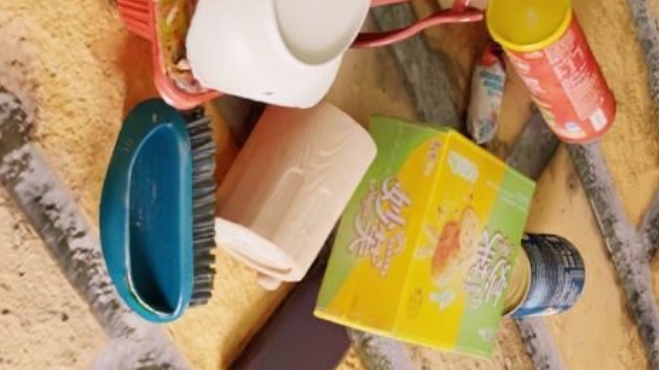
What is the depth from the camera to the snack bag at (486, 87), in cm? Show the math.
Edges: (494, 44), (478, 145)
True size parallel to the image plane ~ 8.8 cm
Apparent size = sqrt((494 - 478)**2 + (145 - 44)**2) = 102 px
Focal length ~ 1310 px
Depth = focal length * true size / apparent size = 1310 * 8.8 / 102 = 113.0 cm
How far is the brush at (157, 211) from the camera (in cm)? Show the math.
Edges: (156, 97), (159, 322)
True size parallel to the image plane ~ 14.0 cm
Apparent size = sqrt((159 - 156)**2 + (322 - 97)**2) = 225 px
Depth = focal length * true size / apparent size = 1310 * 14.0 / 225 = 81.5 cm
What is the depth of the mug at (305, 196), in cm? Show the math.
Edges: (335, 106), (240, 263)
True size parallel to the image plane ~ 12.8 cm
Apparent size = sqrt((335 - 240)**2 + (263 - 106)**2) = 184 px
Depth = focal length * true size / apparent size = 1310 * 12.8 / 184 = 91.1 cm
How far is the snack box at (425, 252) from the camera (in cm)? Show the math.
Edges: (456, 130), (400, 341)
True size parallel to the image plane ~ 17.1 cm
Apparent size = sqrt((456 - 400)**2 + (341 - 130)**2) = 218 px
Depth = focal length * true size / apparent size = 1310 * 17.1 / 218 = 102.8 cm
